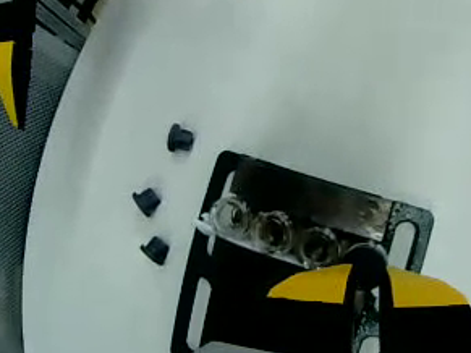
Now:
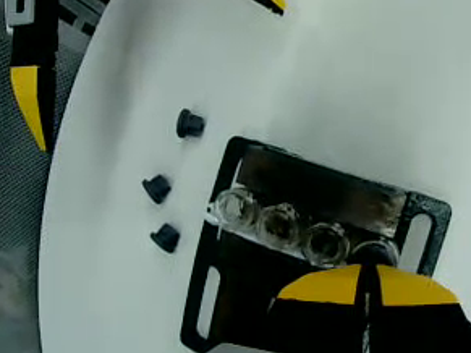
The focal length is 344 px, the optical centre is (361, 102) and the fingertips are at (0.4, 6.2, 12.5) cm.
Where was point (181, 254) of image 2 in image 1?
[171, 266]
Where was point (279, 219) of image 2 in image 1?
[273, 225]
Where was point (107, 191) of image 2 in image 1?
[96, 205]
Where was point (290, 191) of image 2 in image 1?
[282, 200]
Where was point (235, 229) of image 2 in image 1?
[229, 236]
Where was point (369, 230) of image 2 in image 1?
[359, 235]
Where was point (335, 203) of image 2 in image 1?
[326, 209]
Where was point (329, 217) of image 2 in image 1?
[320, 223]
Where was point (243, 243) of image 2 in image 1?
[237, 251]
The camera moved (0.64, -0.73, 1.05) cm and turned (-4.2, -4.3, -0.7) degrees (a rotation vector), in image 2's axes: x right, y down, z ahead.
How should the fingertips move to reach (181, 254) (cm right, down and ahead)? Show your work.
Match in image 1: (171, 266)
Lens distortion: too large to triangulate
Estimated depth ≈ 18.4 cm
Right of the camera ≈ -11.6 cm
Down from the camera ≈ 9.9 cm
From the fingertips = (right, down, depth) − fingertips = (-11.6, 9.9, 18.4) − (0.4, 6.2, 12.5) = (-12.0, 3.7, 5.9) cm
Would the fingertips close on that exact spot? no
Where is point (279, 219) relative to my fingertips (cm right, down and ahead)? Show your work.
Match in image 1: (273, 225)
Lens distortion: large, but it mostly cancels out here
Corrected for the turn = (273, 225) rotated by (4.2, 4.3, 0.7) degrees = (300, 195)
Parallax in y = 195 − 219 = -24 px
Pixels from centre = 195 − 102 = 93 px
Depth = (focal length × move down − pixels from centre × move ahead) ÷ parallax = (344 × (-0.73) − 93 × 1.05) ÷ (-24) = (-251.12 − 97.65) ÷ (-24) = -348.77 ÷ (-24) = 14.5 cm
Right of the camera ≈ -3.7 cm
Down from the camera ≈ 5.3 cm
From the fingertips = (right, down, depth) − fingertips = (-3.7, 5.3, 14.5) − (0.4, 6.2, 12.5) = (-4.1, -0.9, 2.0) cm
Would the fingertips close on that exact spot? no
